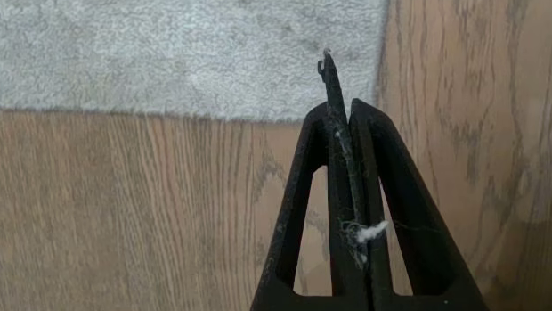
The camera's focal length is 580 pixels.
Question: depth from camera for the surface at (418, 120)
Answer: ~490 mm

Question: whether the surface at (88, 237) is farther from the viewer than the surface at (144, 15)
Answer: yes

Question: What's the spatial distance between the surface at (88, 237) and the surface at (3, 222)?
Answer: ~85 mm

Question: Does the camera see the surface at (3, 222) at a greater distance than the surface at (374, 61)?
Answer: yes

